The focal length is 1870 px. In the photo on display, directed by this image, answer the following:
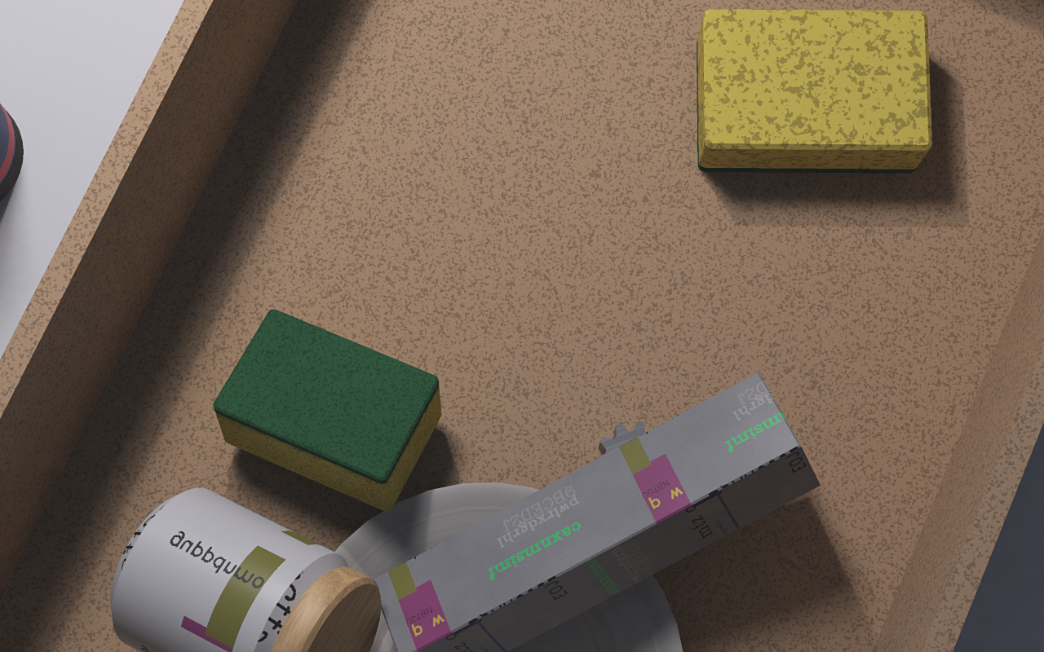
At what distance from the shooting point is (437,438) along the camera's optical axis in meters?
0.878

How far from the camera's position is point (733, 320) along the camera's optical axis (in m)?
0.889

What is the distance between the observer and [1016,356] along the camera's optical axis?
0.818m

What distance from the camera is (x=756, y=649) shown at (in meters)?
0.858

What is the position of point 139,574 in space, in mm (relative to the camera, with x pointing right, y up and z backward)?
(-161, -105, -785)

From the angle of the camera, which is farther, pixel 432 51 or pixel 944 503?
pixel 432 51

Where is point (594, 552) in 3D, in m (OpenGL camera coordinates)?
(0.031, -0.096, -0.795)

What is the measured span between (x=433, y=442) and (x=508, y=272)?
0.089 metres

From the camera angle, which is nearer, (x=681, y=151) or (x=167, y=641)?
(x=167, y=641)

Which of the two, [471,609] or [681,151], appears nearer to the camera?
[471,609]

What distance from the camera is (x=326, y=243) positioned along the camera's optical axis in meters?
0.898

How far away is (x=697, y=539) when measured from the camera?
0.813m

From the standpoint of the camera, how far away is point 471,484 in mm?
853

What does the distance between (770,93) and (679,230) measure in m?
0.079

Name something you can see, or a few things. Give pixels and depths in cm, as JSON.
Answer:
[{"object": "sponge", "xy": [329, 409], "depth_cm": 83.0}]

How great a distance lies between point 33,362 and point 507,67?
0.280 meters

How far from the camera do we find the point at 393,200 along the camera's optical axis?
2.959 ft

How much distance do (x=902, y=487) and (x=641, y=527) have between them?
150 millimetres
